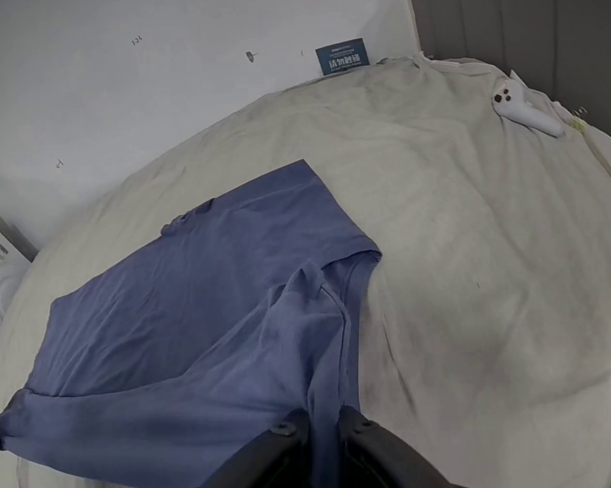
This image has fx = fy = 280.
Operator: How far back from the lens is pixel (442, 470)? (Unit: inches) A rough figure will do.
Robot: 5 inches
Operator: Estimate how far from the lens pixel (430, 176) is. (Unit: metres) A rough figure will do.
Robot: 0.29 metres
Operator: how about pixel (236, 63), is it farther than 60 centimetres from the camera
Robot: Yes
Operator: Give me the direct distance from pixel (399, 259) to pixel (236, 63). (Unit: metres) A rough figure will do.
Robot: 0.98 metres
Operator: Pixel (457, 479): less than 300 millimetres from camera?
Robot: Yes
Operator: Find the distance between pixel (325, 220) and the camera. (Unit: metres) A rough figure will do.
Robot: 0.29 metres
